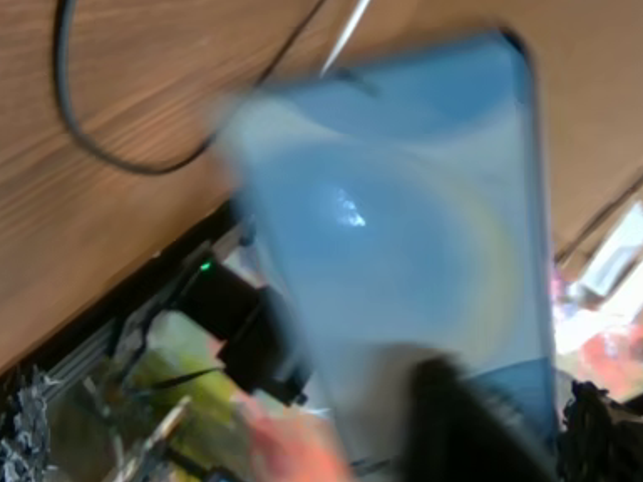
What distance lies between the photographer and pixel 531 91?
12.3 centimetres

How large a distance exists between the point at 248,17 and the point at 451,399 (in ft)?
0.907

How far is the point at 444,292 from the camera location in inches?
6.00

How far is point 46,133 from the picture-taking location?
0.243m

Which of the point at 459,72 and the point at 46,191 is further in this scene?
the point at 46,191

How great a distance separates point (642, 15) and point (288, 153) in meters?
0.796

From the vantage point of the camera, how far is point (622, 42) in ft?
2.464

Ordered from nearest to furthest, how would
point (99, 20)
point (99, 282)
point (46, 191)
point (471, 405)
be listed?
point (471, 405)
point (99, 20)
point (46, 191)
point (99, 282)

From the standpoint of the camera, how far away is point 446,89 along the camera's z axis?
0.398 ft

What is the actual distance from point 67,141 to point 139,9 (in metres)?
0.073

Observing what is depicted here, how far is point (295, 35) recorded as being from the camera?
1.450 ft

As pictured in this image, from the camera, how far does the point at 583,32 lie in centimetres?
76.4

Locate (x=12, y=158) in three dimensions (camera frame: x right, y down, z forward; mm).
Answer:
(-136, -36, 234)

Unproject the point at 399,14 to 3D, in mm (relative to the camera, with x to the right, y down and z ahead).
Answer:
(107, -314, 744)

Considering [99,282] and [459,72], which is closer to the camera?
[459,72]

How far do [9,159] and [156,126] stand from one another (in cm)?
11.2

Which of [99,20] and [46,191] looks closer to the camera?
[99,20]

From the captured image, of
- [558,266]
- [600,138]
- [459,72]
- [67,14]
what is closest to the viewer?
[459,72]

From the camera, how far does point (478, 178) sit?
0.133m

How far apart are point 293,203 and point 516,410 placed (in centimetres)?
10.3

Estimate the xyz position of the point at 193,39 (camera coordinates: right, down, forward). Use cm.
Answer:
(-7.3, -11.5, 30.5)

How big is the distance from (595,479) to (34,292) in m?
0.325

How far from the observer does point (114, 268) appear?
41.9 centimetres
